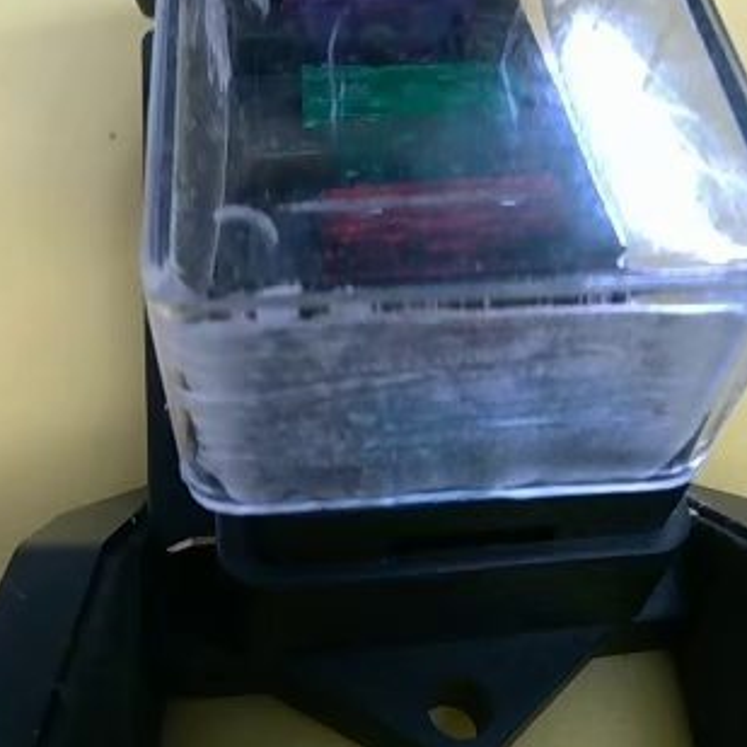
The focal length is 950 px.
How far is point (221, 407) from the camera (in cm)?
6.5
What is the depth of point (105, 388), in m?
0.112
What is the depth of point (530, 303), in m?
0.063
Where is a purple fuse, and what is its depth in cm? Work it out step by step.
Pixel: (404, 6)
Opposite edges: (289, 14), (475, 1)
Span in the image = √((475 - 289)² + (14 - 1)²) = 186 px
Actual span ≈ 1.5 cm
Depth = focal length × actual span / span in the image = 950 × 1.5 / 186 = 7.7 cm
